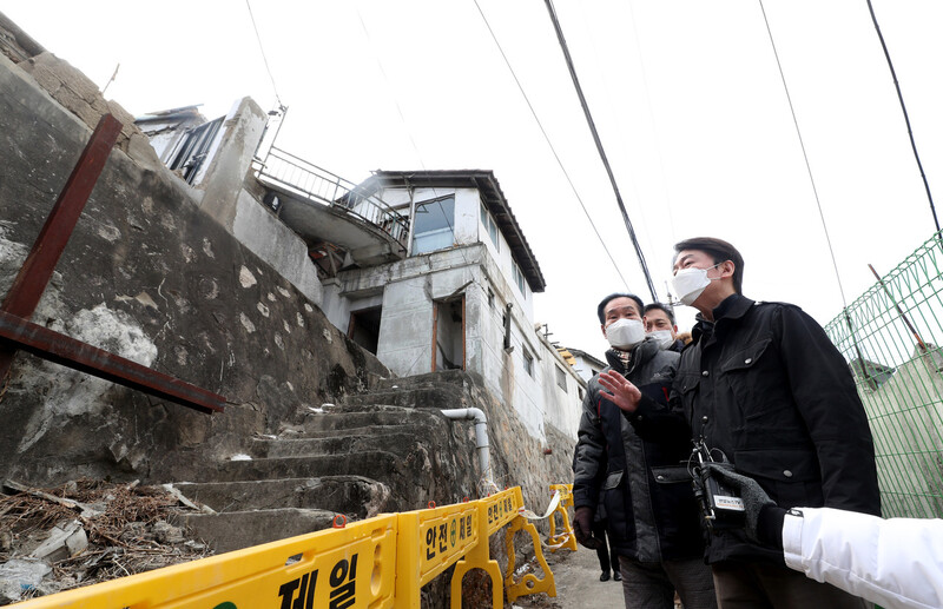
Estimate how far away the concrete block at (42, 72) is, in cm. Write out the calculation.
Edge pixels: (26, 60), (57, 91)
Physical span ≈ 31.9 cm
Span in pixels = √((57 − 26)² + (91 − 60)²) = 44 px
Focal length ≈ 410 px
Distance from the camera = focal length × physical span ÷ span in pixels = 410 × 31.9 ÷ 44 = 297.2 cm
